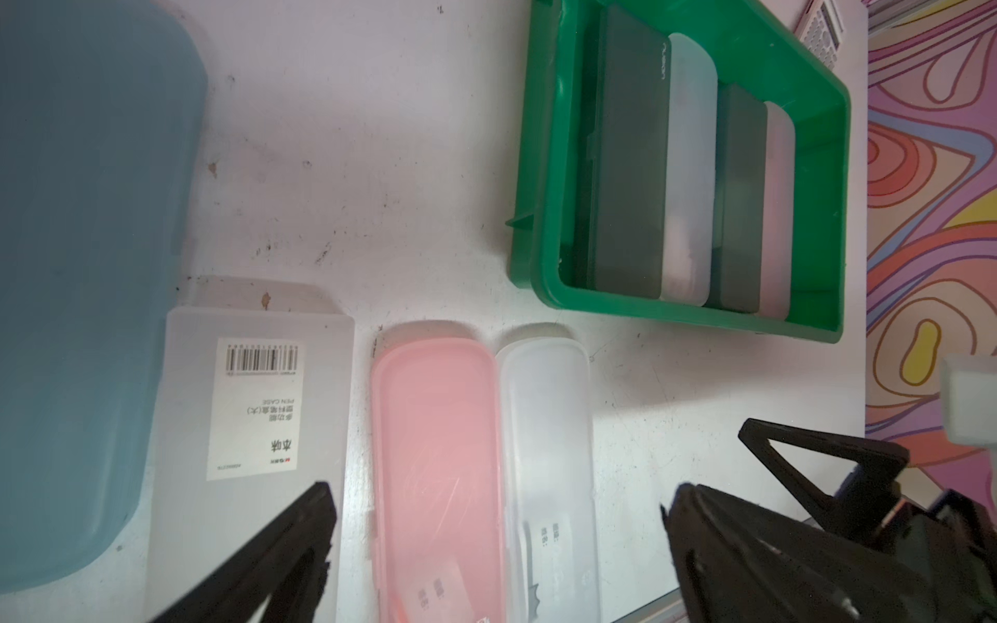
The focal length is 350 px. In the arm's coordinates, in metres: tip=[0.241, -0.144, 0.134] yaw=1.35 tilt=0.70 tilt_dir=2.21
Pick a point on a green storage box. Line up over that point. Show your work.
Green storage box: pixel (759, 57)
Where the gripper would land: (402, 410)
Error right in the image ≈ 0.307 m
Error up in the image ≈ 0.269 m
Image right, in the arm's axes = (cos(yaw), sin(yaw)) = (cos(1.35), sin(1.35)) = (0.219, 0.976)
Image up, in the arm's axes = (-sin(yaw), cos(yaw)) = (-0.976, 0.219)
Move = error right × image right + error up × image up = 0.307 × (0.219, 0.976) + 0.269 × (-0.976, 0.219) = (-0.195, 0.359) m
Goal = tip + move = (0.241, -0.144) + (-0.195, 0.359) = (0.046, 0.215) m
Length of the move = √((-0.195)² + 0.359²) = 0.409 m
Lined up before moving (within 0.02 m)? 0.409 ≥ 0.02, so no
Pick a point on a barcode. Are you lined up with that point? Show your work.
Barcode: pixel (244, 357)
Where the gripper would land: (402, 410)
Error right in the image ≈ -0.071 m
Error up in the image ≈ 0.032 m
Image right, in the arm's axes = (cos(yaw), sin(yaw)) = (cos(1.35), sin(1.35)) = (0.219, 0.976)
Image up, in the arm's axes = (-sin(yaw), cos(yaw)) = (-0.976, 0.219)
Move = error right × image right + error up × image up = -0.071 × (0.219, 0.976) + 0.032 × (-0.976, 0.219) = (-0.047, -0.062) m
Goal = tip + move = (0.241, -0.144) + (-0.047, -0.062) = (0.194, -0.206) m
Length of the move = √((-0.047)² + (-0.062)²) = 0.078 m
Lined up (within 0.02 m)? 0.078 ≥ 0.02, so no
